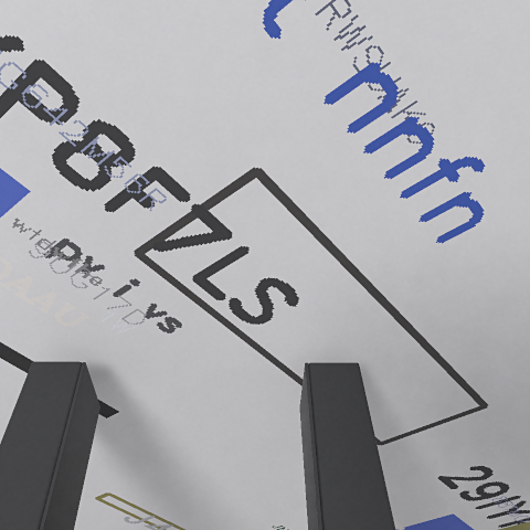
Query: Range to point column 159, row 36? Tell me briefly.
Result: I'd estimate 7.0 centimetres.
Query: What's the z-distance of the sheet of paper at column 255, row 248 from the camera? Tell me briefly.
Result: It's roughly 9.3 centimetres from the lens.
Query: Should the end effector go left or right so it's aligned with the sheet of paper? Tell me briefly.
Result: Right, that's it.
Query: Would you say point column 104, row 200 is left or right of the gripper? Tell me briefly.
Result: Left, as far as I can tell.
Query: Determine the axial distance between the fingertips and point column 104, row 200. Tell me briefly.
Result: Approximately 0.5 centimetres.
